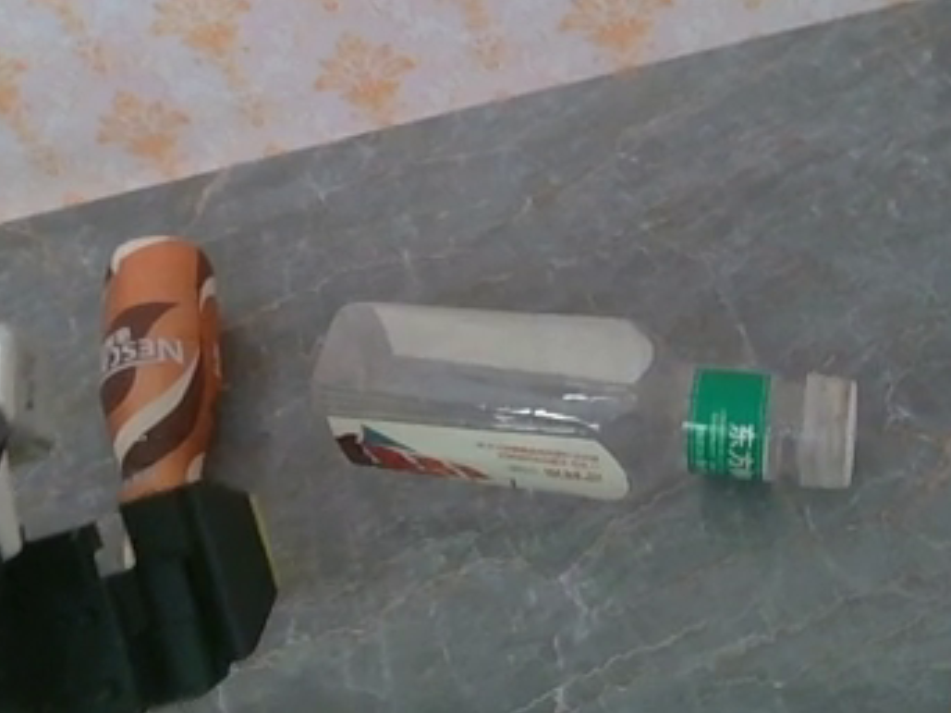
(1) In this image, is the bottle narrower than 3cm? Reply YES or NO.
Solution: NO
(2) Work out how long the bottle is. No need to be exact.
Solution: It measures roughly 20cm.
